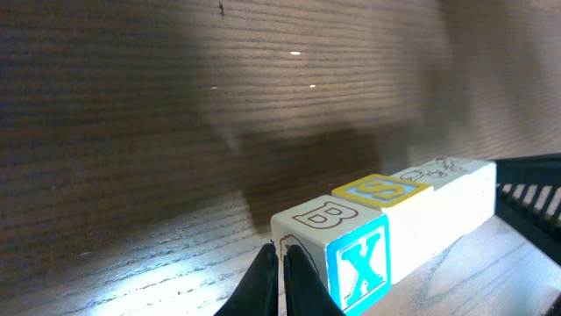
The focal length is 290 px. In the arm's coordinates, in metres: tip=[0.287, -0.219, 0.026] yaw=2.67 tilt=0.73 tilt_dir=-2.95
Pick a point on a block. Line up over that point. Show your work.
Block: at (339, 232)
Where the gripper would land: (234, 233)
Error right in the picture ≈ 0.011 m
Error up in the picture ≈ 0.012 m
Picture right, in the arm's axes = (cos(yaw), sin(yaw)) = (cos(2.67), sin(2.67)) = (-0.891, 0.454)
Picture up, in the arm's axes = (-sin(yaw), cos(yaw)) = (-0.454, -0.891)
Move = error right × picture right + error up × picture up = 0.011 × (-0.891, 0.454) + 0.012 × (-0.454, -0.891) = (-0.015, -0.006) m
Target = tip + move = (0.287, -0.219) + (-0.015, -0.006) = (0.272, -0.225) m
Length of the move = √((-0.015)² + (-0.006)²) = 0.016 m
Lined up to begin with (within 0.02 m)? 0.016 < 0.02, so yes
